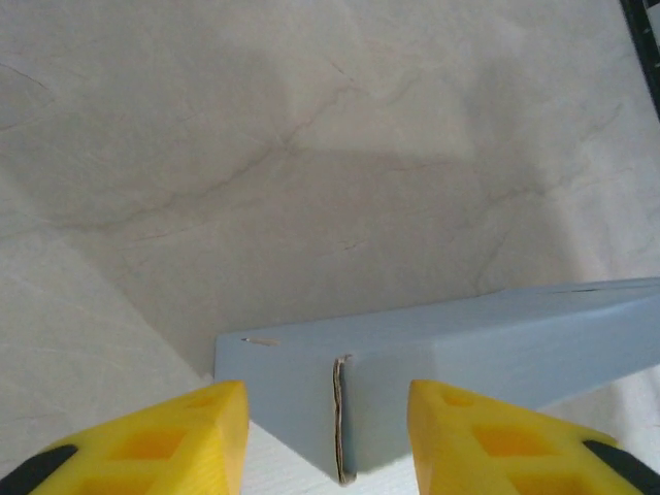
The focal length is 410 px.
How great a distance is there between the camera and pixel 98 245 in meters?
0.190

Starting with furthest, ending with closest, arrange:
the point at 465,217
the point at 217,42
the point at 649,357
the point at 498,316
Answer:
the point at 465,217 → the point at 217,42 → the point at 649,357 → the point at 498,316

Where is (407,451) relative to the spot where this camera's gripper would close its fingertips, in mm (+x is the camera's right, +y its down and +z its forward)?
(22, 20, 16)

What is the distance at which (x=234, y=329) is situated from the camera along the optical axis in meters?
0.218

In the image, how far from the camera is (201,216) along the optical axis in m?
0.213

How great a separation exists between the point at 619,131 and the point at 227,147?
16.49 inches

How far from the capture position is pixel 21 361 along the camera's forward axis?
17.3cm

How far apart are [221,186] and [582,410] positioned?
36.7 centimetres

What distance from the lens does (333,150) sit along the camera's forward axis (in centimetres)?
25.4

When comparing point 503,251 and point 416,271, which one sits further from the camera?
point 503,251

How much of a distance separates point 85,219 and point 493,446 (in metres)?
0.190

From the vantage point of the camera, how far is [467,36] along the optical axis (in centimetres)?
31.9

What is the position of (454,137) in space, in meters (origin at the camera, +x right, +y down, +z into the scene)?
(0.098, -0.084, 0.304)

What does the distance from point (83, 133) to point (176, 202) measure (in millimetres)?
52

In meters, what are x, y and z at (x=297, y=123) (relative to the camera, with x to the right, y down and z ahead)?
(-0.016, -0.076, 0.243)

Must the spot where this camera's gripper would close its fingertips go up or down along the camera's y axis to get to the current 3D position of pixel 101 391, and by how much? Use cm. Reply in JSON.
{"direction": "down", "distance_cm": 3.1}

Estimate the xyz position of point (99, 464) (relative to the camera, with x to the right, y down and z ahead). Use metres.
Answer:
(-0.033, 0.031, 0.058)

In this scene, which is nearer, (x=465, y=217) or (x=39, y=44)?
(x=39, y=44)

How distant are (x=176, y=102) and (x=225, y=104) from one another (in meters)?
0.026

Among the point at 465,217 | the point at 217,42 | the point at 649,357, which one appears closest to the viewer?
the point at 649,357

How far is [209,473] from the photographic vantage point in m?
0.065

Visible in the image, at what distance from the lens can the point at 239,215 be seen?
0.732 feet

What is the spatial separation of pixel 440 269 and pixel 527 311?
4.81 inches

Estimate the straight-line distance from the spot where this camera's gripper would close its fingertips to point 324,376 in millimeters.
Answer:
14

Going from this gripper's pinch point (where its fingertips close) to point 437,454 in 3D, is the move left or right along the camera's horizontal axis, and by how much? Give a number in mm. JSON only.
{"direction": "right", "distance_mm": 19}

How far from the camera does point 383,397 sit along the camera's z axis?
0.106 metres

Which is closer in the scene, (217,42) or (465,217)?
(217,42)
